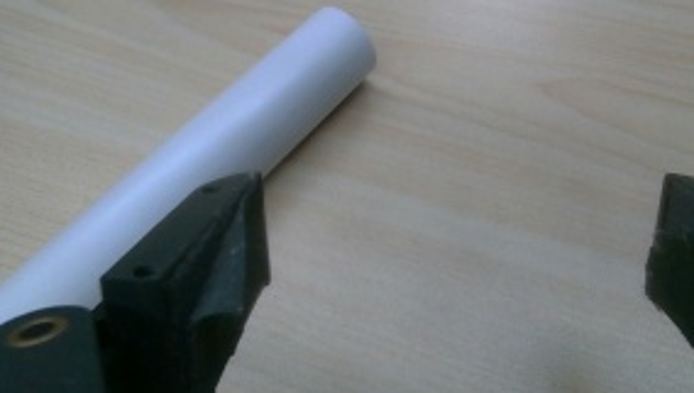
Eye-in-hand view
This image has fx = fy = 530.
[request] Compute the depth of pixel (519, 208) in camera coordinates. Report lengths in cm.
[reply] 15.1 cm, roughly.
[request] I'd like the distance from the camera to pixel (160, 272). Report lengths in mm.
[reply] It's 67 mm away.
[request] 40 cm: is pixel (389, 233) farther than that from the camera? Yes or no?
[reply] No
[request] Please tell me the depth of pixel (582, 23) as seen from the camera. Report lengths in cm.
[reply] That's 18.6 cm.
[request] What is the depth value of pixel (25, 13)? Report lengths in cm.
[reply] Depth: 21.4 cm.
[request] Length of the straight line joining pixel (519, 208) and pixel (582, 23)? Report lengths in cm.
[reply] It comes to 8.5 cm.
